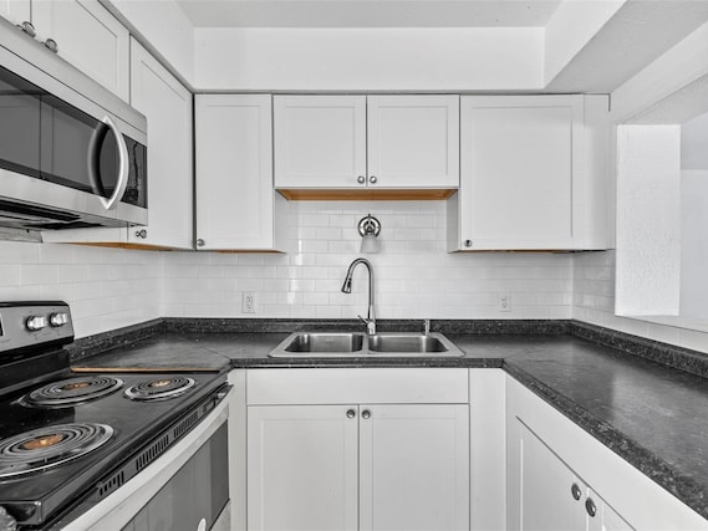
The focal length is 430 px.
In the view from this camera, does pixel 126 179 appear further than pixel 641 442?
Yes

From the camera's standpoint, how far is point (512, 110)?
2015mm

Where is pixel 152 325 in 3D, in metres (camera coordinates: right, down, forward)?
(-1.04, 0.31, 2.27)

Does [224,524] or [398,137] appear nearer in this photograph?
[224,524]

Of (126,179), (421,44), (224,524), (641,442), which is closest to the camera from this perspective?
(641,442)

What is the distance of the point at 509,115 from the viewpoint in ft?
6.61

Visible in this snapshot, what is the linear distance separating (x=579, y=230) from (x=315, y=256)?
1324 millimetres

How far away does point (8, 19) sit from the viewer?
3.36 ft

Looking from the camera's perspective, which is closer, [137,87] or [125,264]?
[137,87]

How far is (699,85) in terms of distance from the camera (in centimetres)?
150

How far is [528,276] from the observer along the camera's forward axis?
2.33 m

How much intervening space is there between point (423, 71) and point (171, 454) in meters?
1.82

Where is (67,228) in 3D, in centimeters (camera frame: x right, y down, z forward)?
(-96, -12, 147)

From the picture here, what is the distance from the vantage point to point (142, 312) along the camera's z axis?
2222 millimetres

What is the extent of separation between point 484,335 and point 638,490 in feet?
4.61

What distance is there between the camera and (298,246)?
2.37 metres

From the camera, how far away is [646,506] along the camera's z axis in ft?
2.80

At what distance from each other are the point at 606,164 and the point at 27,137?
7.05ft

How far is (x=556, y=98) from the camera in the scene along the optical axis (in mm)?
2007

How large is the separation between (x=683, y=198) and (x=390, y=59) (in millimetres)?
2898

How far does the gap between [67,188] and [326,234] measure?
1.39 m

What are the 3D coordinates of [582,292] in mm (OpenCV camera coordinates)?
(1186, 142, 2208)

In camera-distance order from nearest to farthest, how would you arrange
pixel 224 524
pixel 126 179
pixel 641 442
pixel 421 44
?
pixel 641 442 < pixel 126 179 < pixel 224 524 < pixel 421 44
